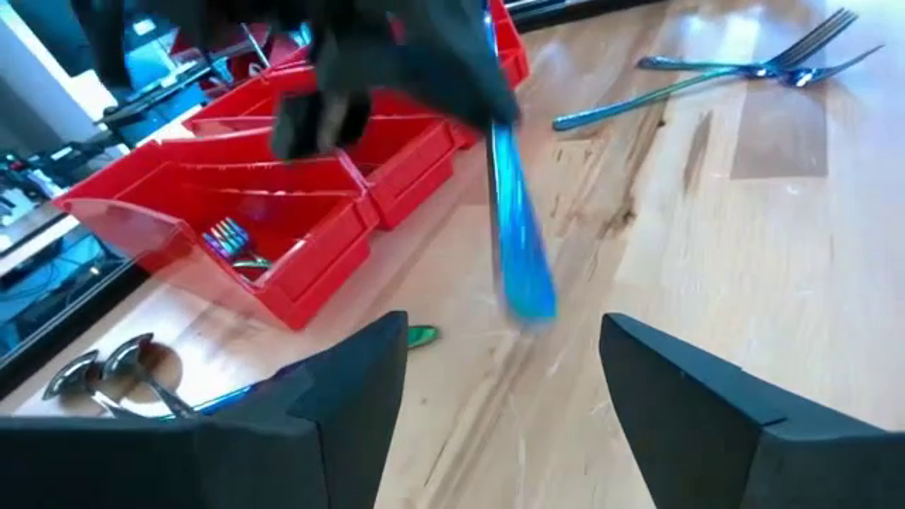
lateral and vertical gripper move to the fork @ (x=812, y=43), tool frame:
0.25 m to the right, then 0.09 m up
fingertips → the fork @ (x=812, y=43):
0.38 m
